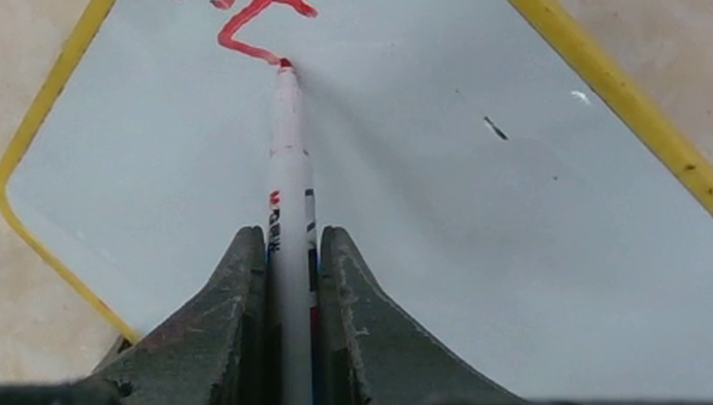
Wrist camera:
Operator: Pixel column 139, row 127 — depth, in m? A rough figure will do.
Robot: 0.22 m
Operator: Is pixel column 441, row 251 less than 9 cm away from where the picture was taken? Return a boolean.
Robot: False
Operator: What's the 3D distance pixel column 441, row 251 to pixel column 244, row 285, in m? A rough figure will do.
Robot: 0.11 m
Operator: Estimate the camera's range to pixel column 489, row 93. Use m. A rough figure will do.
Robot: 0.17 m
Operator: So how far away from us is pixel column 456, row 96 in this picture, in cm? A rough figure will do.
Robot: 17 cm
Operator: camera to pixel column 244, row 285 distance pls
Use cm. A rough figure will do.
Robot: 10 cm
